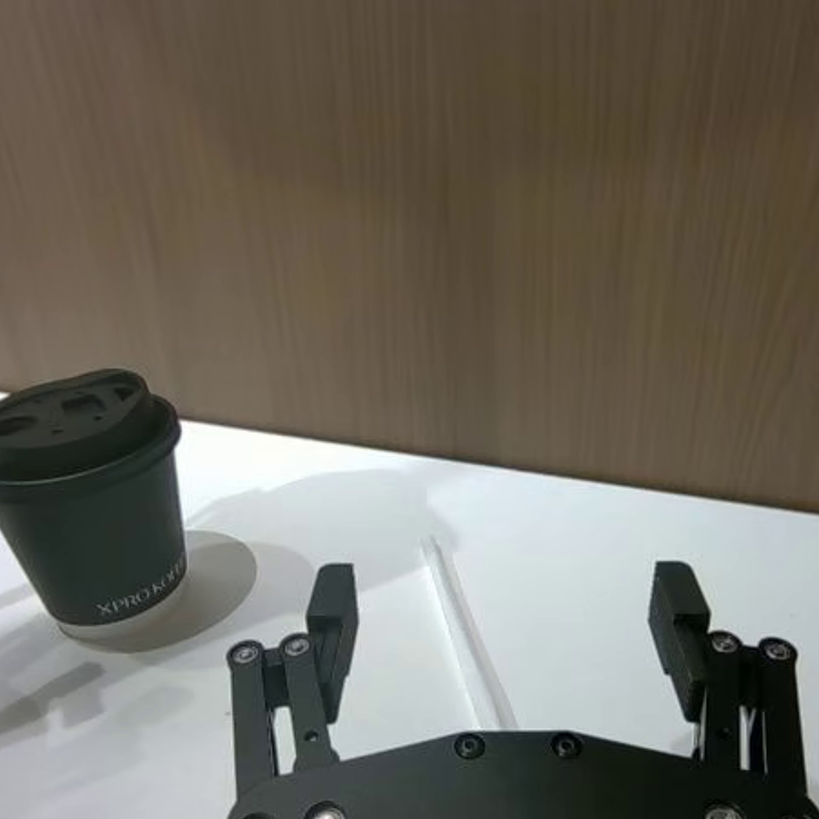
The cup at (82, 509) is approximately 8.4cm in width.
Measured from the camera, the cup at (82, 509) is 28.9cm away.
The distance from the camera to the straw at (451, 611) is 34.5cm.
